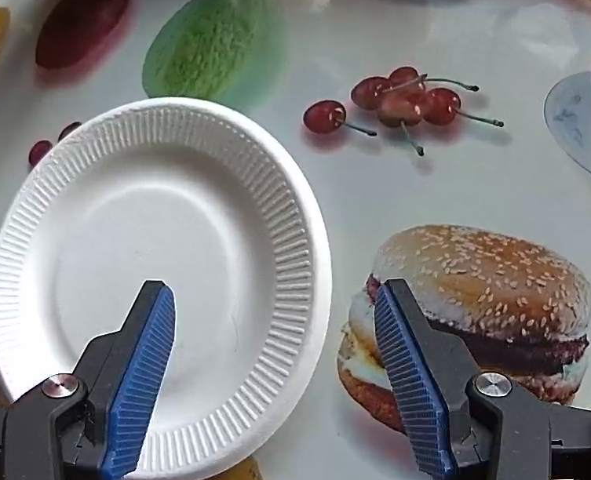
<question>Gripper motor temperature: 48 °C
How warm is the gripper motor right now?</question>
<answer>The gripper motor is at 48 °C.</answer>
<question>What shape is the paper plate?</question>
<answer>Round, with a ridged rim.</answer>
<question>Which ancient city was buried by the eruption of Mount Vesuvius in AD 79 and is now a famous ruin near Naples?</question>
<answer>Pompeii</answer>
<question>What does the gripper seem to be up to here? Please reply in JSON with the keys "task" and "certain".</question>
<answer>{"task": "possibly reaching for or having just released a paper plate on a table", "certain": false}</answer>
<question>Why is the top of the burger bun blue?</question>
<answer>It isn't blue; it's golden brown.</answer>
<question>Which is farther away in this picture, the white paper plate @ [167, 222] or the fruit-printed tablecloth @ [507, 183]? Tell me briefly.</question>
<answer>The white paper plate is the farther one.</answer>
